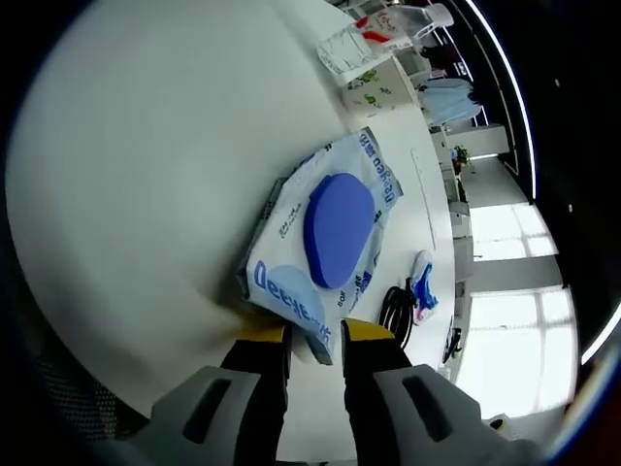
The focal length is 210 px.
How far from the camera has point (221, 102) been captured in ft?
0.339

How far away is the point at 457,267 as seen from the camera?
1.486m

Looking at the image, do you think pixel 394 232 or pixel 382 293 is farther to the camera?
pixel 394 232

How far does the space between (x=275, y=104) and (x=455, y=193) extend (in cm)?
365.3

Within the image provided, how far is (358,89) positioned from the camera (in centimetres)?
18.6

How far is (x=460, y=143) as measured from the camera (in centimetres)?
424.6

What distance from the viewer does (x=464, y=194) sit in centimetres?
285.2

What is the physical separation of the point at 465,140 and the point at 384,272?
20.092 ft

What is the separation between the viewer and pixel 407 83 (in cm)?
18.3

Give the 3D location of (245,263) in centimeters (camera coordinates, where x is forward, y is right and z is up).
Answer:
(9.3, -3.4, -1.6)

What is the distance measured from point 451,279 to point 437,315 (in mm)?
495

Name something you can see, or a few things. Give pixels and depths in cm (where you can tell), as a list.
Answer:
- blue packet (422, 286): 33.0 cm
- white table (146, 175): 7.3 cm
- cable (397, 310)

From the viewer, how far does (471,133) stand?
12.861ft

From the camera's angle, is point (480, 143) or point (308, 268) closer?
point (308, 268)

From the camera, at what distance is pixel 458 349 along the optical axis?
1.147 meters

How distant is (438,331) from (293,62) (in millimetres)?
889

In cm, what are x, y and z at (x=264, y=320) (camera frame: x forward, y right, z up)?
(11.8, -3.3, -5.7)

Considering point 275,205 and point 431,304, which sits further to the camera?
point 431,304
